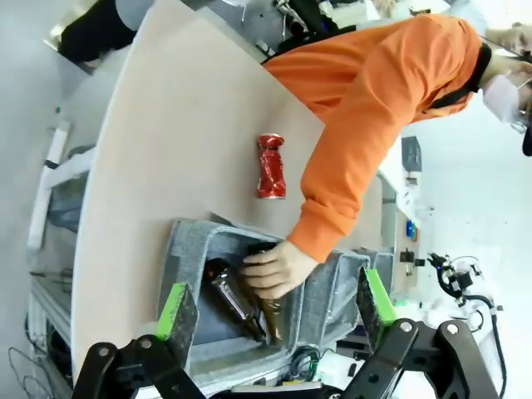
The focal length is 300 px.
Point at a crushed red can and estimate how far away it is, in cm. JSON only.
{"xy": [272, 186], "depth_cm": 56.3}
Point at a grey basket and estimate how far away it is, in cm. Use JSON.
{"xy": [337, 317], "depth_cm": 83.4}
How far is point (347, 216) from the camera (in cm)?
47.1
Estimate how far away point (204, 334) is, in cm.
45.7
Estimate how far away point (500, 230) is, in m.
2.798
